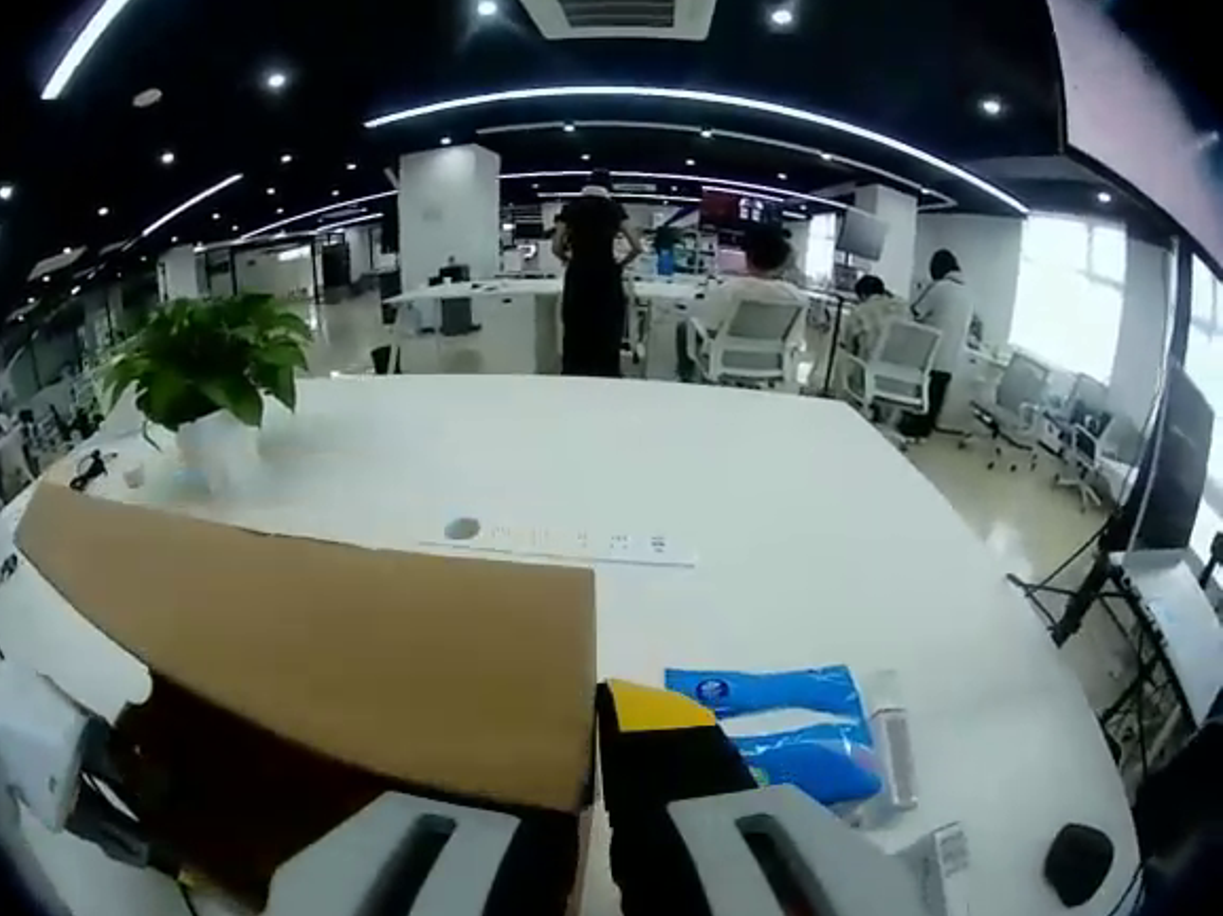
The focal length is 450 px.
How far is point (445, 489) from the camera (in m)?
0.552
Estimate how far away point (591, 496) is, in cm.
54.4
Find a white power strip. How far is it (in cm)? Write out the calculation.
Location: (557, 544)
Edges: (439, 533), (692, 553)
Size in pixels = sqrt((692 - 439)**2 + (553 - 533)**2) = 254 px
Real size ~ 27.3 cm
Depth = focal length * real size / size in pixels = 450 * 27.3 / 254 = 48.4 cm
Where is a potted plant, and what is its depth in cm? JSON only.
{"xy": [233, 350], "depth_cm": 46.8}
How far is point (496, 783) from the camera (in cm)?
6.4
